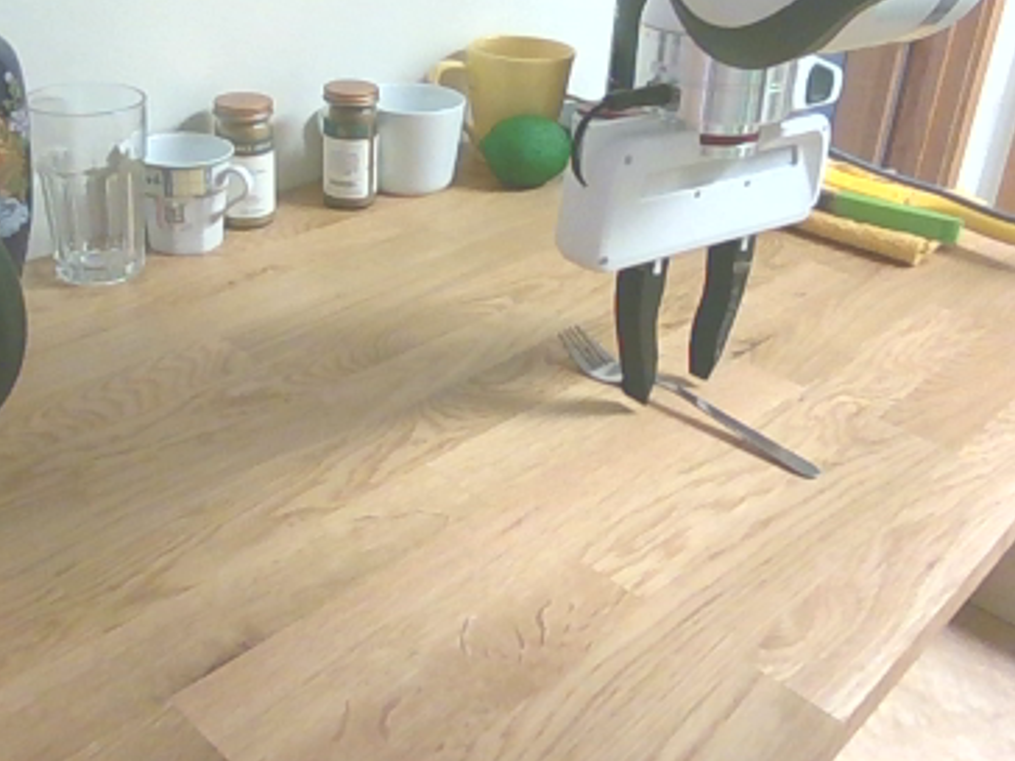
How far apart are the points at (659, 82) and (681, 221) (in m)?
0.08
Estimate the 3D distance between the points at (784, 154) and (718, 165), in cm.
6.2
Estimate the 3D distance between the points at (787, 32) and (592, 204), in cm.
15.4
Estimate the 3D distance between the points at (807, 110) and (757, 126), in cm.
4.9
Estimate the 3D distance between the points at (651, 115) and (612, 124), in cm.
3.0
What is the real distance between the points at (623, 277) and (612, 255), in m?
0.05
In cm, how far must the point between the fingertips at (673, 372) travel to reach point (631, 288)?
8.6
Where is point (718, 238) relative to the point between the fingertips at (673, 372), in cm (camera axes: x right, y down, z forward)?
2.6, -8.4, -0.9
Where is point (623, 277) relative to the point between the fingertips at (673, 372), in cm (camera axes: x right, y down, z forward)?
-4.2, -6.0, -5.3
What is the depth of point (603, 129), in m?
0.58
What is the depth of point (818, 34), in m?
0.45
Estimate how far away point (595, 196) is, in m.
0.58
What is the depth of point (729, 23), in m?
0.46
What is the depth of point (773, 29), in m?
0.45
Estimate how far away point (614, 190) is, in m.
0.58
